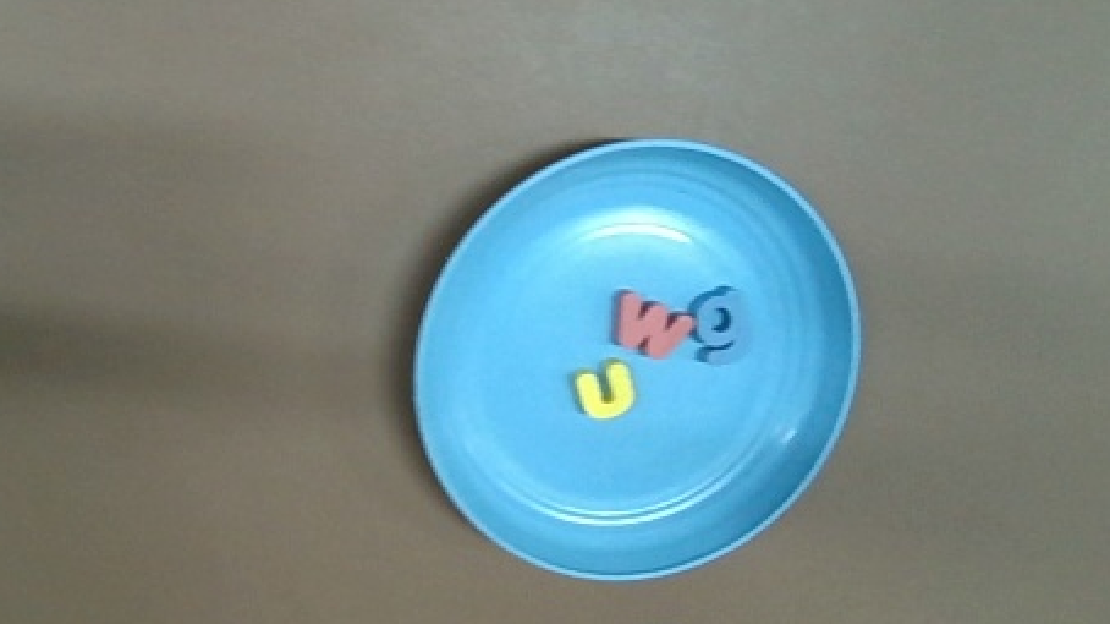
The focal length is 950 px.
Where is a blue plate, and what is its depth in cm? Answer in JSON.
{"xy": [639, 363], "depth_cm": 42.0}
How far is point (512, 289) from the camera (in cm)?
40.4
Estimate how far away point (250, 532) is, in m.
0.423
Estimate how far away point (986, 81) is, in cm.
41.5
